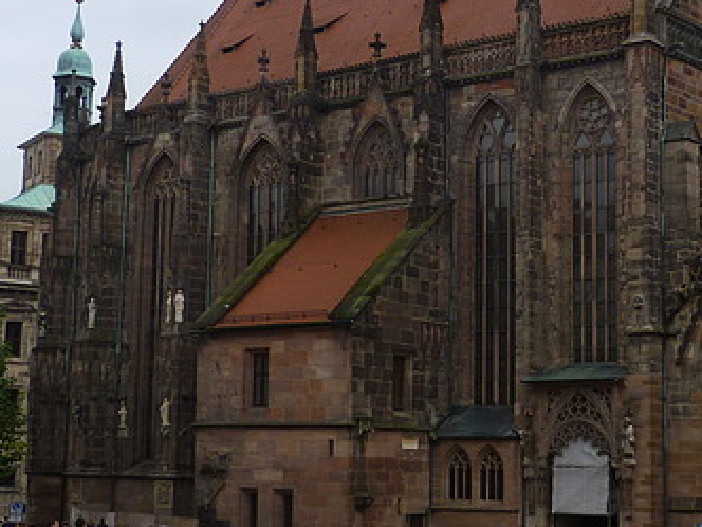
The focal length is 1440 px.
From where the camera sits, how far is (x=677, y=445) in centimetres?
3384

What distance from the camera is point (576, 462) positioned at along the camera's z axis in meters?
36.1

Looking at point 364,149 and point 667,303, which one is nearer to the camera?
point 667,303

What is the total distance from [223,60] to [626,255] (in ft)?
62.8

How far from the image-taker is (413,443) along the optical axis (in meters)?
38.4

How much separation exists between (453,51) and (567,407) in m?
10.9

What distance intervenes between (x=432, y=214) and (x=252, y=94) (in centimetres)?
886

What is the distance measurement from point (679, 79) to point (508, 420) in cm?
997

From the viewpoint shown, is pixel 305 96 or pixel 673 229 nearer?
pixel 673 229

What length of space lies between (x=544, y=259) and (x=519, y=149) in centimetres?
300

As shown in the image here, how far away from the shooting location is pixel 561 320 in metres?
37.5

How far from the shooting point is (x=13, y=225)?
2899 inches

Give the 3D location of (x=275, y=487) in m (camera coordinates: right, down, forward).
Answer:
(-1.96, 5.92, 38.33)

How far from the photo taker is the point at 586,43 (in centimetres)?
3759

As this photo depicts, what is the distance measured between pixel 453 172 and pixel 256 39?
1169cm

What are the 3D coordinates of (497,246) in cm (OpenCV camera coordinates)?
(405, -47, 3939)

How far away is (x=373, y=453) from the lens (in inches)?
1470

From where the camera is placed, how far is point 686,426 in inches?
1330

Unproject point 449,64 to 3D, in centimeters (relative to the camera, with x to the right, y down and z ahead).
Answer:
(280, -566, 4079)

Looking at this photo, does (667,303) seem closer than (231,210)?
Yes

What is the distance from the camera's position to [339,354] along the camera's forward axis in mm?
37212
